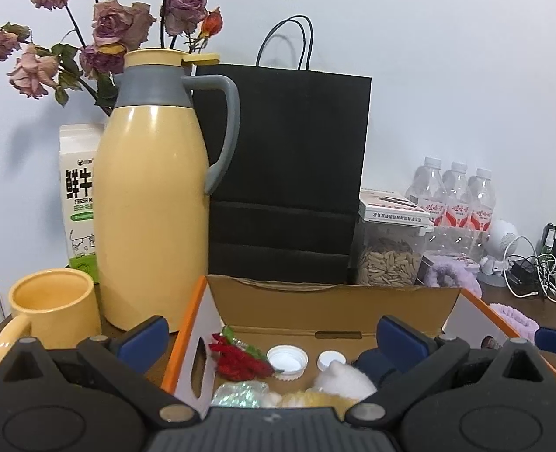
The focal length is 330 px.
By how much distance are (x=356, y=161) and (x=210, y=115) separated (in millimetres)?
215

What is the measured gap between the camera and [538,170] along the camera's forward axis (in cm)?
57.1

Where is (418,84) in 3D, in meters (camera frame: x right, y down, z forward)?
(0.259, -0.262, 0.522)

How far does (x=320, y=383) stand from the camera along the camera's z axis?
0.778ft

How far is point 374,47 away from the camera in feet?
1.647

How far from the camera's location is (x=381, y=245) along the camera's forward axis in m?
0.468

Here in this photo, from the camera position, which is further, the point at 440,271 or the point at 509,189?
the point at 509,189

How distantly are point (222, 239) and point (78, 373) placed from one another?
0.400 m

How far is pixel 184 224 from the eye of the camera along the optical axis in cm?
32.7

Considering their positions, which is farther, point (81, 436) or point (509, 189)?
point (509, 189)

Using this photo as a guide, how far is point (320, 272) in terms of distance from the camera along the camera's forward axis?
18.99 inches

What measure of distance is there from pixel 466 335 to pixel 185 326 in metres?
0.323

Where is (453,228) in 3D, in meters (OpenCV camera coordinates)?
(0.326, 0.003, 0.544)

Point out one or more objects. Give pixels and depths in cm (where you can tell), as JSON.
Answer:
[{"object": "navy pouch", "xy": [376, 361]}, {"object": "milk carton", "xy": [79, 191], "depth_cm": 38.0}, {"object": "seed jar", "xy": [391, 248], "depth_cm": 46.8}, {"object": "open cardboard box", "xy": [332, 302], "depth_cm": 36.0}, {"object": "yellow thermos", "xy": [153, 230], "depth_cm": 30.9}, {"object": "black paper bag", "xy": [289, 173], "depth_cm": 45.3}]

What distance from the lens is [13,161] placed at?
1.714 ft

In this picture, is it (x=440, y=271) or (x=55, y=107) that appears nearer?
(x=440, y=271)

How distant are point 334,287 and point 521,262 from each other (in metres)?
0.532

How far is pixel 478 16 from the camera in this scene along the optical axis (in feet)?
1.565
